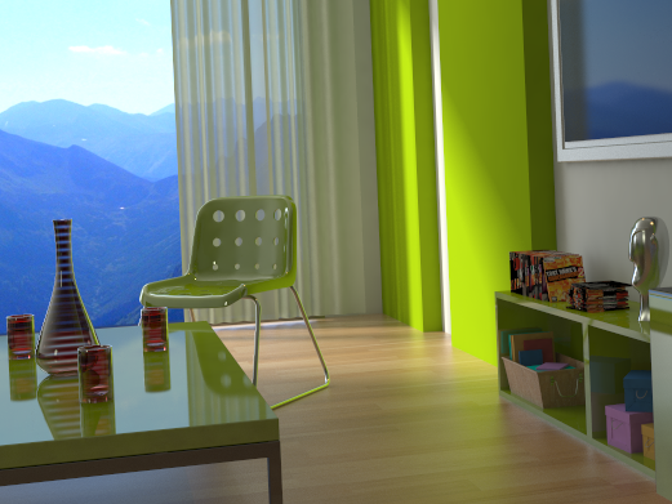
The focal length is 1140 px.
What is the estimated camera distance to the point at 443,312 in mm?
5857

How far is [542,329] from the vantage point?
4180 millimetres

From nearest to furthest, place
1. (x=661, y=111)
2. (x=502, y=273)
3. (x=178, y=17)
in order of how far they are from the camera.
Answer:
(x=661, y=111), (x=502, y=273), (x=178, y=17)

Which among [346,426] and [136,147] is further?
[136,147]

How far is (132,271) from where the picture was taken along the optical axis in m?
12.6

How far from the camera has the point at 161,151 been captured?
12.5m

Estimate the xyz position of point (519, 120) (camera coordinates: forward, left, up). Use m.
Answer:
(4.31, -0.70, 0.50)

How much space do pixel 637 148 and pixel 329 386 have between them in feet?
5.42

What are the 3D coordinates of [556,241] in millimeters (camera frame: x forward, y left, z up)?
(4282, -834, 38)

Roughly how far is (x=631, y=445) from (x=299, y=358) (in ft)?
7.53

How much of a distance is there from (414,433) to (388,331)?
2.30 m

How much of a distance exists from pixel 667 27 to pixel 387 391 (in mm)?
1800

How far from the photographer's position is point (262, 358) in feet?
17.4

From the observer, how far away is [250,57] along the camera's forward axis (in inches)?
251

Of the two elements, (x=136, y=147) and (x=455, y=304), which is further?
(x=136, y=147)

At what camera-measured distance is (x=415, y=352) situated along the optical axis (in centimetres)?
524

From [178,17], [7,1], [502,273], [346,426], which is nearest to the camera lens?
[346,426]

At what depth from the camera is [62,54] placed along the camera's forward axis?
1230cm

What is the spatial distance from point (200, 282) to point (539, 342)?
54.5 inches

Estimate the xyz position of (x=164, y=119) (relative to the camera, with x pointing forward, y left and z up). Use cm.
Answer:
(1249, 185, 144)

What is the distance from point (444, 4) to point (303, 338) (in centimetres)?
185

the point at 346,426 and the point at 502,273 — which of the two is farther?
the point at 502,273

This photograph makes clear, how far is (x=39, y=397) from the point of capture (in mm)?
2721
